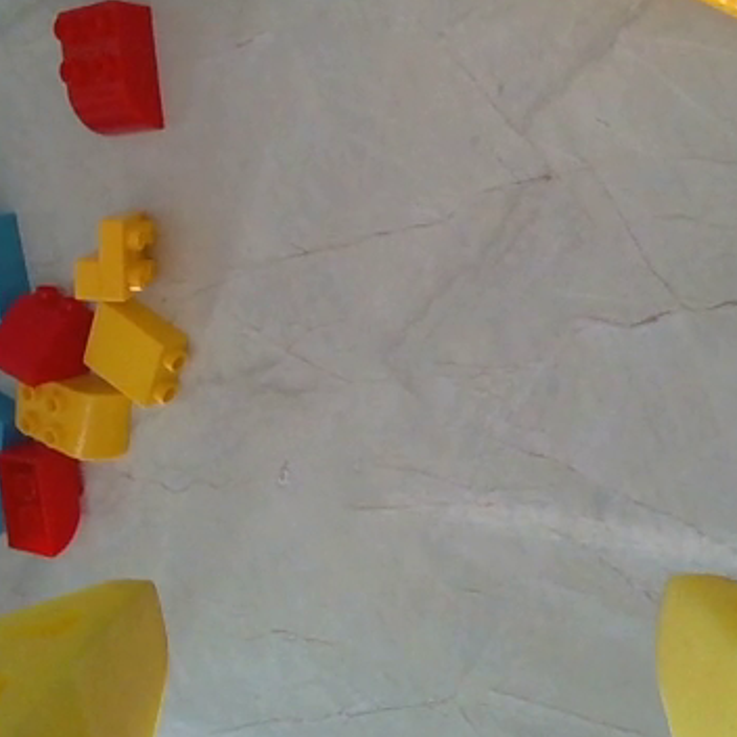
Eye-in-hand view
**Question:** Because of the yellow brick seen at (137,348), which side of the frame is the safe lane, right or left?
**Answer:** right

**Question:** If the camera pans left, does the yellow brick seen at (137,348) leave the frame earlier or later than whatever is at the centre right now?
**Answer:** later

